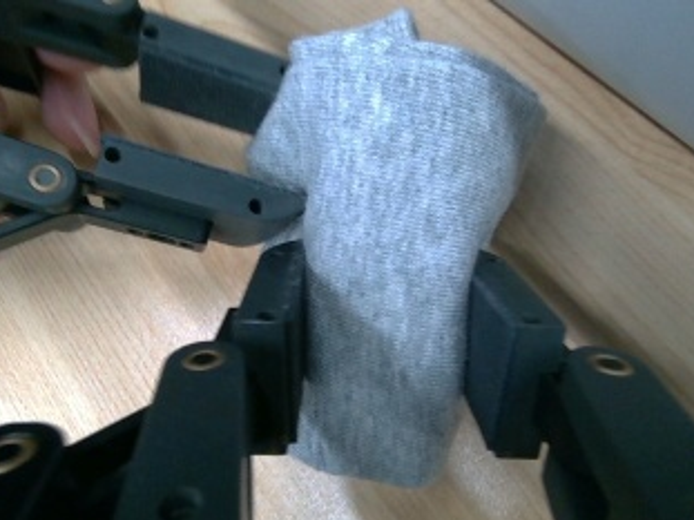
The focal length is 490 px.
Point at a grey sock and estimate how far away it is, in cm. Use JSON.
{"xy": [400, 126], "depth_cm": 7.4}
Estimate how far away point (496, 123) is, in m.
0.074
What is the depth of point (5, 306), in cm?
15.6
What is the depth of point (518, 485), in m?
0.104
